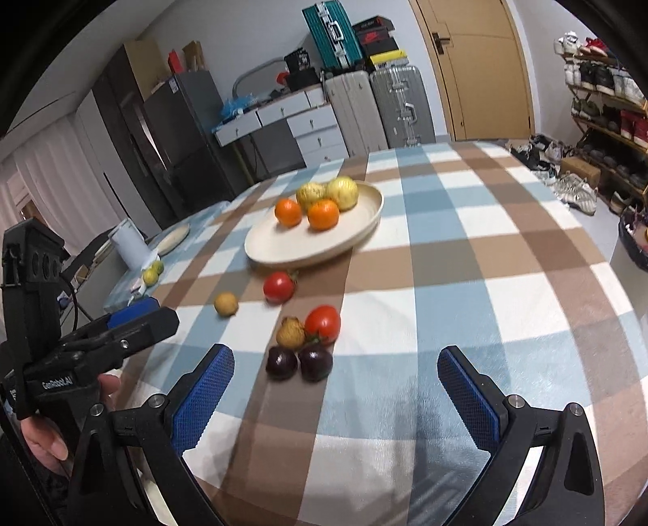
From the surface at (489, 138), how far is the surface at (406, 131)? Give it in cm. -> ~102.5 cm
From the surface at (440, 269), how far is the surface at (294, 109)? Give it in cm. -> ~178.3 cm
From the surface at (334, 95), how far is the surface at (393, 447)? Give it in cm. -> ~183.0 cm
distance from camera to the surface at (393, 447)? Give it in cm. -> ~12.5 cm
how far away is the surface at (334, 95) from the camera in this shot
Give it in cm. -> ~134.7 cm
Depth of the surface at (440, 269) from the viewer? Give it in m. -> ~0.218 m
